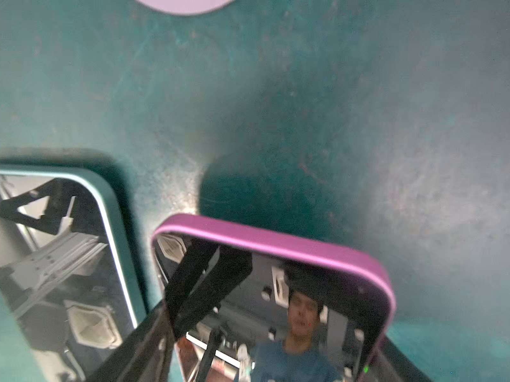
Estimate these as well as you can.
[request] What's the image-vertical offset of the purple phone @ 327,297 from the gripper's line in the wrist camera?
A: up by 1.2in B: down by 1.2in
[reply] A
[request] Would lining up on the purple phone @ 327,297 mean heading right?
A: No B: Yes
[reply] B
